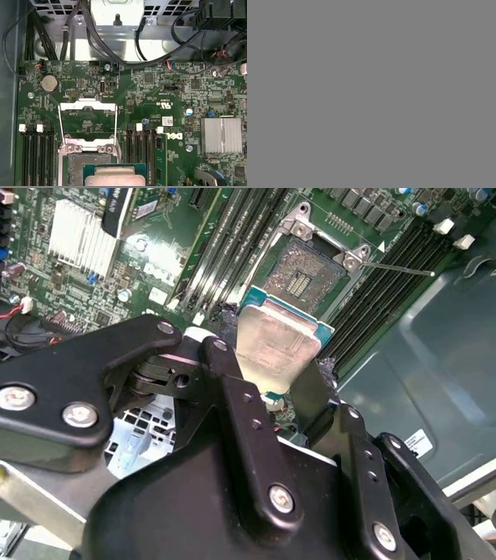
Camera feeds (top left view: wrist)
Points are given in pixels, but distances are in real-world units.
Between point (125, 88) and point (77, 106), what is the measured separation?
0.250 feet

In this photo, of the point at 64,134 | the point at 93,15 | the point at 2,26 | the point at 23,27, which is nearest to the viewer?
the point at 93,15

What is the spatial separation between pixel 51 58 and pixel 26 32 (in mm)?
51

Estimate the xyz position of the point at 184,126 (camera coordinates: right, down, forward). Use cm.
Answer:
(7.4, 4.1, 27.9)

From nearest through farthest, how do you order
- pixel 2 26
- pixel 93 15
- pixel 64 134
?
pixel 93 15 < pixel 2 26 < pixel 64 134

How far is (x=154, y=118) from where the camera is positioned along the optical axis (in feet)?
0.91

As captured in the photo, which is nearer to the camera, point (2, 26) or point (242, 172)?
point (2, 26)

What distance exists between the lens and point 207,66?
292 millimetres

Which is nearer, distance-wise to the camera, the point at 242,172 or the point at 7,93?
the point at 7,93

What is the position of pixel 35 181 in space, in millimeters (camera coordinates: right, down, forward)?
(-104, 105, 251)

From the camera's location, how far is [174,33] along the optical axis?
280mm

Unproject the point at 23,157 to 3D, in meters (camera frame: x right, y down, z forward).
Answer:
(-0.119, 0.076, 0.251)

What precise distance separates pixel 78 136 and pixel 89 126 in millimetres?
18

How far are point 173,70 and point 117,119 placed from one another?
8.8 centimetres

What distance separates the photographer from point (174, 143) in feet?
0.90

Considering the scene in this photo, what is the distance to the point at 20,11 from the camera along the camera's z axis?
27.5 cm

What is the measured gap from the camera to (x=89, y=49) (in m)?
0.30

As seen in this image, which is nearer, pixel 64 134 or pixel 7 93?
pixel 7 93

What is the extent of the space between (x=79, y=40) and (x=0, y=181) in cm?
19.4

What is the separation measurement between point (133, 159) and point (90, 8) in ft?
0.57

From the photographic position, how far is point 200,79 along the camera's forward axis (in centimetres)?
28.9

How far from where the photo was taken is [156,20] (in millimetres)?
313

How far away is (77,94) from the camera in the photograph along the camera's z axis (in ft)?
0.89
